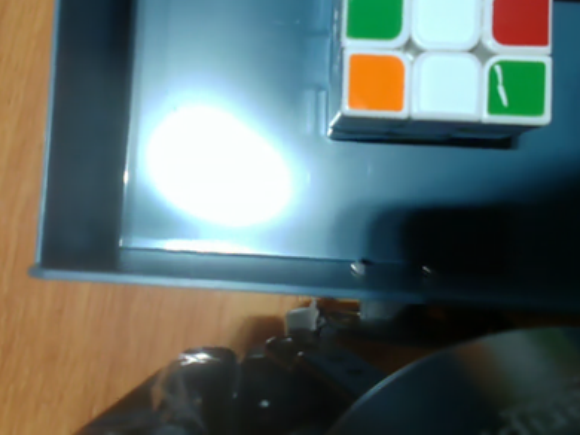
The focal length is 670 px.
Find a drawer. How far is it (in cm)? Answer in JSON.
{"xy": [91, 108], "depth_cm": 21.1}
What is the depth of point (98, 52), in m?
0.217
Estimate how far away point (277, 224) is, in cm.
24.0
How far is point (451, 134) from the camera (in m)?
0.214
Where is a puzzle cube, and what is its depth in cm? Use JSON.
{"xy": [446, 26], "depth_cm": 19.0}
